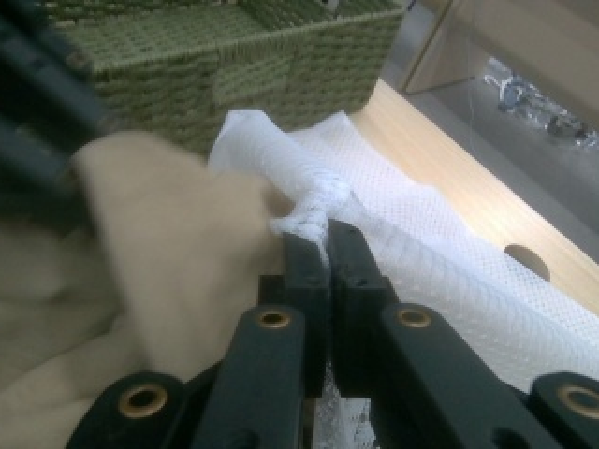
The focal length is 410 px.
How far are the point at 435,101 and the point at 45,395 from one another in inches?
81.97

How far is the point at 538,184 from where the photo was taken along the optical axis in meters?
1.808

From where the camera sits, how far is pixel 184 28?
49.4 centimetres

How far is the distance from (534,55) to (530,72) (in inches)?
2.40

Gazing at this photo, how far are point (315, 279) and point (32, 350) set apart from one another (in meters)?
0.163

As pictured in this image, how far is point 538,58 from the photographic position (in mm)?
1511

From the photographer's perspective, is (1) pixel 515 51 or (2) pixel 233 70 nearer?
(2) pixel 233 70

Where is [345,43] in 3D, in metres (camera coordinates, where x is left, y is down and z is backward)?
(-0.043, -0.169, -0.382)

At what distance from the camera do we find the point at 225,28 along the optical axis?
51.8 centimetres

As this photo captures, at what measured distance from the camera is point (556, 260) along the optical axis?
0.422 meters

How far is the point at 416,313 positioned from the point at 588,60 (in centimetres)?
174.0

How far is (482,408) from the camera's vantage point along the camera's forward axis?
0.049 metres

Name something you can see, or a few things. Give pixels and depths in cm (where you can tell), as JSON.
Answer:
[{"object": "white mesh cloth", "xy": [309, 212]}, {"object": "beige garment", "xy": [165, 232], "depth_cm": 10.8}]

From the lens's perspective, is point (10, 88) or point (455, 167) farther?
point (455, 167)

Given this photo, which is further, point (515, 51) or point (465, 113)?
point (465, 113)

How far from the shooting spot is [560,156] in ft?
6.553

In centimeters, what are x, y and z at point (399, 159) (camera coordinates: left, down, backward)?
(-11.0, -7.1, -45.3)

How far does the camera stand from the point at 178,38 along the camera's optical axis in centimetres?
48.0
